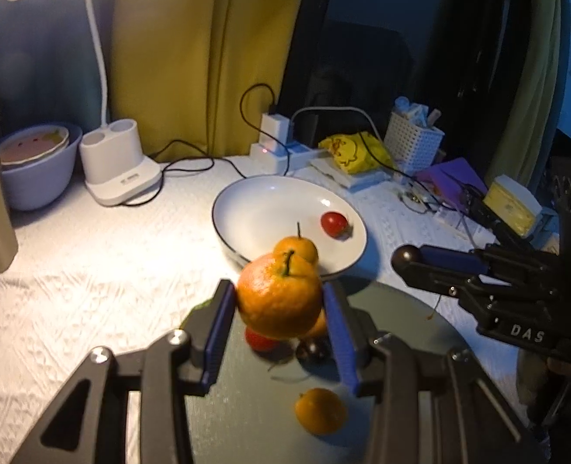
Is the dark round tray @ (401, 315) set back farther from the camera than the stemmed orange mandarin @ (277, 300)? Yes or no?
yes
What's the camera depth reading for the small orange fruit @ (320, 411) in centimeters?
14 cm
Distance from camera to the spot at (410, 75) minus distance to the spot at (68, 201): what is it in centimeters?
38 cm
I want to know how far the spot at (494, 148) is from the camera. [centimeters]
74 cm
